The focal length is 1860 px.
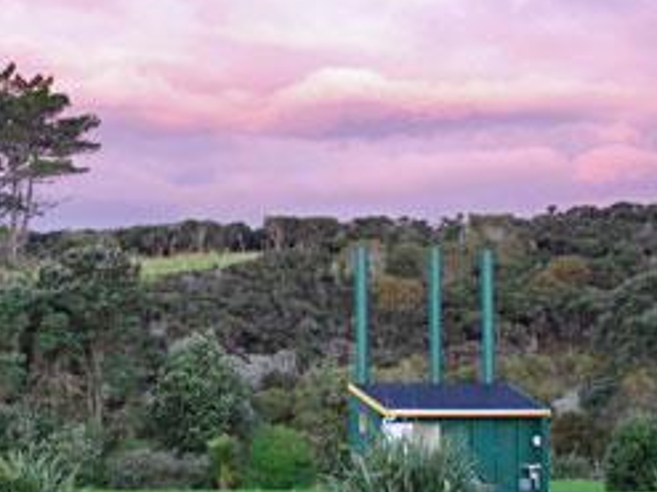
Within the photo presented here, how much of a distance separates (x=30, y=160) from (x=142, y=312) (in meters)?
17.9

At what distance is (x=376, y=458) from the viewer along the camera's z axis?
902 inches

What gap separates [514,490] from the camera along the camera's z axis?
99.6ft

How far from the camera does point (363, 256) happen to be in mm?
36089

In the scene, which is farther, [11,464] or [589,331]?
[589,331]

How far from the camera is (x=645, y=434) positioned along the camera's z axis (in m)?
34.6

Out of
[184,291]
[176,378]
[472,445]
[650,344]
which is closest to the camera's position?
[472,445]

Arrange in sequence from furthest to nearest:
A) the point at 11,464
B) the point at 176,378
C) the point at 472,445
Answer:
the point at 176,378, the point at 472,445, the point at 11,464

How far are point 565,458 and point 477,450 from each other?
676 inches

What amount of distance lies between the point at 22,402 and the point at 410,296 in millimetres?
28440

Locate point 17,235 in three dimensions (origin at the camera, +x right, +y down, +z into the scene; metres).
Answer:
(-12.07, -0.42, 71.44)

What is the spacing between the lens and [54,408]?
50.2 metres

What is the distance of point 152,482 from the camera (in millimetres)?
41922

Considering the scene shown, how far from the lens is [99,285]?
51201 millimetres

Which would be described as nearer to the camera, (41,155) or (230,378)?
(230,378)

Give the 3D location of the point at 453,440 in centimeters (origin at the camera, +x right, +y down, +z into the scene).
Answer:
(159, 248, 2387)

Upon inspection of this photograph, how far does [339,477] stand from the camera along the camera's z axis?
24.5 m

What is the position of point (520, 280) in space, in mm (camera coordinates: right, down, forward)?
(7831, 1429, 77288)

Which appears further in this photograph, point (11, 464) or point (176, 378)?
point (176, 378)

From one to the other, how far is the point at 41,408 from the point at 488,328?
18.0 m

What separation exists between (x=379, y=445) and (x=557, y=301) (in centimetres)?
4989

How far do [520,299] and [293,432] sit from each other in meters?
28.9

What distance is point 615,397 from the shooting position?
5609 cm
